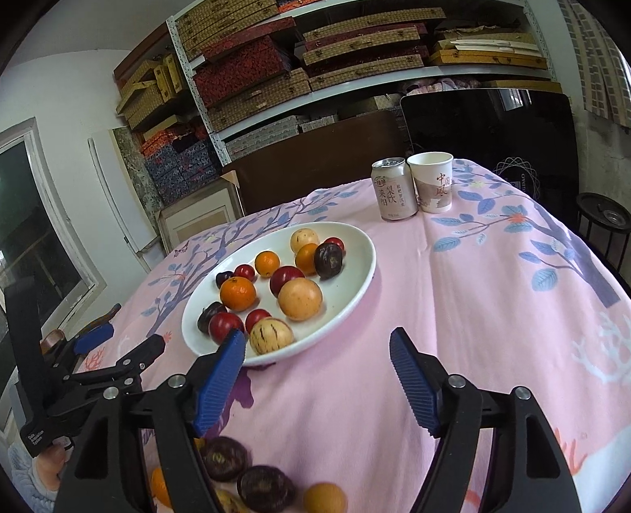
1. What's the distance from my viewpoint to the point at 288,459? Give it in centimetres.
Depth: 13.7 cm.
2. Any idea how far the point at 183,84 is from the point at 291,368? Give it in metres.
About 1.552 m, straight-line.
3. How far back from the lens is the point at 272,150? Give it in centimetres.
112.5 cm.
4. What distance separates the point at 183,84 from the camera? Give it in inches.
That's 40.3 in.
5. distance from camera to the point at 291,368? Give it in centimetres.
It's 21.2 cm away.
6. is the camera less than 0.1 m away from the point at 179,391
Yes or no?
Yes
